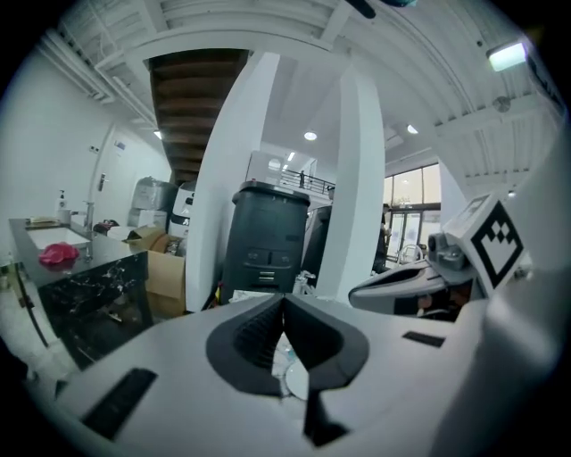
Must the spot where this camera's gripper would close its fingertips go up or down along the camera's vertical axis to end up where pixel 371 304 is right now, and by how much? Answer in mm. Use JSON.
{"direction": "down", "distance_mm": 24}

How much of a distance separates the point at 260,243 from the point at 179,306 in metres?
0.70

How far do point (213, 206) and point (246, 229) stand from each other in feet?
0.86

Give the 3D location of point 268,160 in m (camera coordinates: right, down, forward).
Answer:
(-0.234, -1.090, 2.031)

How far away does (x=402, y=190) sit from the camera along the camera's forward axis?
4652 millimetres

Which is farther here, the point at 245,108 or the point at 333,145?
the point at 333,145

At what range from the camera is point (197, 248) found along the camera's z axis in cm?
69.4

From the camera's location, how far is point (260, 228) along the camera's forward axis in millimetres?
853

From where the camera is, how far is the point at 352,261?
2.096 feet

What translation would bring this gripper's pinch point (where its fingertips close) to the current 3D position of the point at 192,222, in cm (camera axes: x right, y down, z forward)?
(-52.6, -8.1, 56.9)

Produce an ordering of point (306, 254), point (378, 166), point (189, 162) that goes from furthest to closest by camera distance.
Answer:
1. point (189, 162)
2. point (306, 254)
3. point (378, 166)

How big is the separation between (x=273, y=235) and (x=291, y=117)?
5206 millimetres

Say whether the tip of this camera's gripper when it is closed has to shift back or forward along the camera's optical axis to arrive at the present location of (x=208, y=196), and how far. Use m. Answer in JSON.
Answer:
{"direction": "forward", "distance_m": 0.583}

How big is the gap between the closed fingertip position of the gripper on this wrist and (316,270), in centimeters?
113.7

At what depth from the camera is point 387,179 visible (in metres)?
5.41

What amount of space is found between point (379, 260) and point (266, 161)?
2226 mm

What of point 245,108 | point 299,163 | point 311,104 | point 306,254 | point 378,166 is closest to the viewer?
point 378,166

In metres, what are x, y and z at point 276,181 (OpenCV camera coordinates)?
(-0.117, -0.730, 2.063)

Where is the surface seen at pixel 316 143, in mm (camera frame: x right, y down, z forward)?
(1367, -3525, 4992)

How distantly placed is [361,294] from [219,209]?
1.02 meters

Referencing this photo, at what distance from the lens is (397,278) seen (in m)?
0.13

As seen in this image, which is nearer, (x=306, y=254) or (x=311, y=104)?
(x=306, y=254)

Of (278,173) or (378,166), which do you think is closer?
(378,166)

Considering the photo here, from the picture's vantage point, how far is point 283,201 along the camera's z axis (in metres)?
0.89

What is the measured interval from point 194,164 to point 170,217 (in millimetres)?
1236

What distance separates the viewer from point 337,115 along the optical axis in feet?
12.04

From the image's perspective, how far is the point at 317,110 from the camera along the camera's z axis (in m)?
3.67
